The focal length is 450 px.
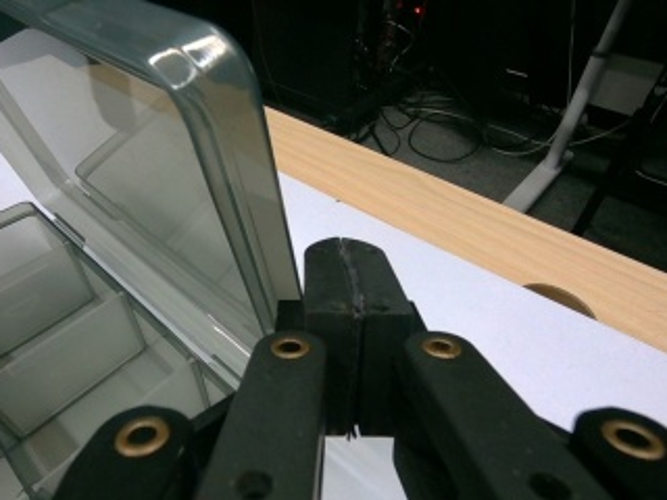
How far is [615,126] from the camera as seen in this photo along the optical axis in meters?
1.450

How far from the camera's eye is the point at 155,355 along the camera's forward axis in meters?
0.211

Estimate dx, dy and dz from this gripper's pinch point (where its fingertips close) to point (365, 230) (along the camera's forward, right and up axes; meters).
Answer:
(0.177, 0.019, 0.021)

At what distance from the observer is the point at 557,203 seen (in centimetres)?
140.5

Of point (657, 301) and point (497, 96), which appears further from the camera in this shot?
point (497, 96)

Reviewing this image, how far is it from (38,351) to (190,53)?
150 mm

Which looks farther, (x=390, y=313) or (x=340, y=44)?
(x=340, y=44)

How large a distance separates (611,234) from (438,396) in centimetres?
148.1

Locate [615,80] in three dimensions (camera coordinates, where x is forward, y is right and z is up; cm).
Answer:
(125.6, 74.9, 45.3)

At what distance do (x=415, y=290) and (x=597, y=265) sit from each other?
0.141m

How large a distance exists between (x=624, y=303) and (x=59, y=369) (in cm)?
31.0

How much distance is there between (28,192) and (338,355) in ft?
1.029

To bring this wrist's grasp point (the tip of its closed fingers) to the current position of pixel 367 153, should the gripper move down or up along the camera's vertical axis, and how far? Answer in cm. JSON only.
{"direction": "up", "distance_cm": 9.3}

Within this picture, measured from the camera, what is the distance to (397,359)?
77 millimetres

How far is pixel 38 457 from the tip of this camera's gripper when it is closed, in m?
0.154

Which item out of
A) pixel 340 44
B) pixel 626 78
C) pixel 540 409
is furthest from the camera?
pixel 340 44

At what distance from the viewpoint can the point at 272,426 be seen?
0.054 metres

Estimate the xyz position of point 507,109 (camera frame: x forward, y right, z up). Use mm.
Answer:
(1747, 649, 529)

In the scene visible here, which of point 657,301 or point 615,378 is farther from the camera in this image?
point 657,301

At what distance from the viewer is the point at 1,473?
168mm

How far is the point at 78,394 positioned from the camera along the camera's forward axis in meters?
0.192

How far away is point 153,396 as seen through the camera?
6.12 inches

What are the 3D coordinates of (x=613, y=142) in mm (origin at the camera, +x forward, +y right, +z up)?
(1504, 890, 343)

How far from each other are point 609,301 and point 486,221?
3.62 inches

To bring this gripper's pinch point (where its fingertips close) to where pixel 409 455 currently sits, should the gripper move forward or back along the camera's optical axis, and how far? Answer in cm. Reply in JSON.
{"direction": "back", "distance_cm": 3.9}

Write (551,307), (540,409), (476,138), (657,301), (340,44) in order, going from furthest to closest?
(476,138)
(340,44)
(657,301)
(551,307)
(540,409)

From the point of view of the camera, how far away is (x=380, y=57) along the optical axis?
1.651 meters
